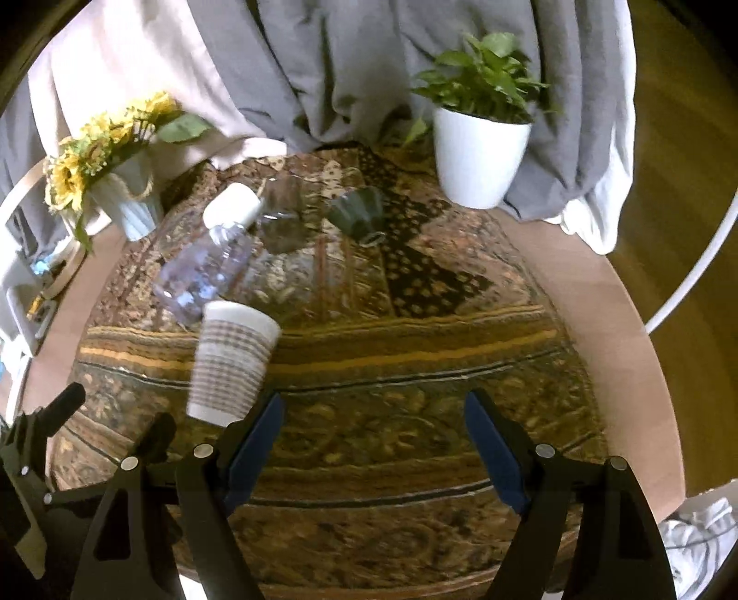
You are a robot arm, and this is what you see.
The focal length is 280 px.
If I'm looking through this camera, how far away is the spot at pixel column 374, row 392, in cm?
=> 23.7cm
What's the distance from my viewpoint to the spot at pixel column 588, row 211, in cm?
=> 34.9cm
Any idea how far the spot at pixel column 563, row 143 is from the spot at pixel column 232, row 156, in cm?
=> 60.0cm
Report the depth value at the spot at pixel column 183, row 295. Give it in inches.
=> 9.8in
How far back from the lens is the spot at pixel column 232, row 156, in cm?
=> 48.0cm
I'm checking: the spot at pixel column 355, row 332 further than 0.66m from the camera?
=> no
